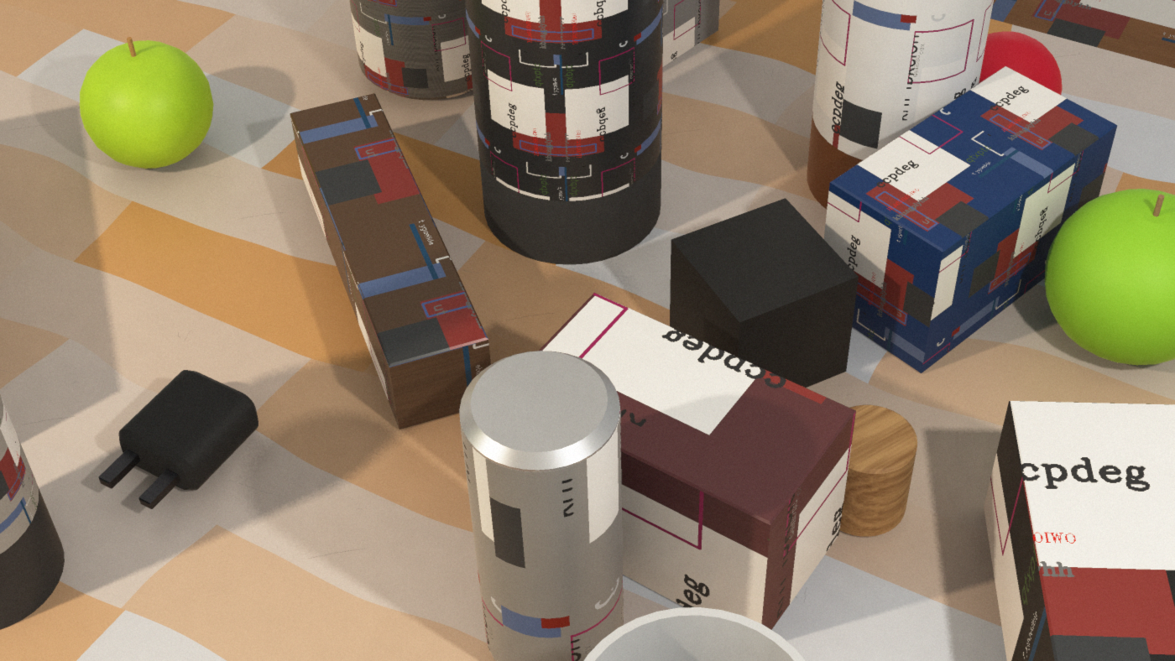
Distance from camera: which is greater, the plug at (183, 434) or the can at (545, 504)?
1) the plug 2) the can
1
Can you see whether the spot at (866, 51) or the cylinder at (878, 471) is farther from the camera?
1) the cylinder at (878, 471) 2) the spot at (866, 51)
2
Where along the depth axis is the box at (963, 212), counting from the camera?
1) 43.2 cm 2) 27.4 cm 3) 68.1 cm
3
Quick one: the spot at (630, 248) or the spot at (619, 353), which is farther out from the camera?
1) the spot at (630, 248) 2) the spot at (619, 353)
1
What depth would a depth sensor at the camera report for the spot at (1067, 111)?
1) 72.8 cm 2) 359.3 cm 3) 124.0 cm 4) 211.0 cm
1
Find the real distance, not the image one, between the box at (963, 212) and the spot at (866, 51).
1) 9.1 cm 2) 13.9 cm
1
